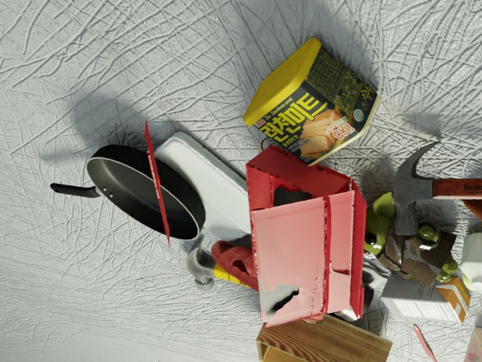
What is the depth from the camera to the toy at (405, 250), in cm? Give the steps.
Edges: (367, 210), (457, 271)
True span across the view ≈ 15.2 cm
Apparent span = sqrt((457 - 367)^2 + (271 - 210)^2) = 109 px
Focal length ≈ 710 px
Depth = focal length * true span / apparent span = 710 * 15.2 / 109 = 99.0 cm
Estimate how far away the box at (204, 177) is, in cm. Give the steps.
Edges: (175, 132), (246, 234)
True span across the view ≈ 19.8 cm
Apparent span = sqrt((246 - 175)^2 + (234 - 132)^2) = 124 px
Depth = focal length * true span / apparent span = 710 * 19.8 / 124 = 113.4 cm
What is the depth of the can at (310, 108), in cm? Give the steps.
Edges: (342, 63), (273, 143)
True span across the view ≈ 12.3 cm
Apparent span = sqrt((342 - 273)^2 + (143 - 63)^2) = 106 px
Depth = focal length * true span / apparent span = 710 * 12.3 / 106 = 82.4 cm
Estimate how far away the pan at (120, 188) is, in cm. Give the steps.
Edges: (53, 183), (194, 238)
True span across the view ≈ 25.1 cm
Apparent span = sqrt((194 - 53)^2 + (238 - 183)^2) = 151 px
Depth = focal length * true span / apparent span = 710 * 25.1 / 151 = 118.0 cm
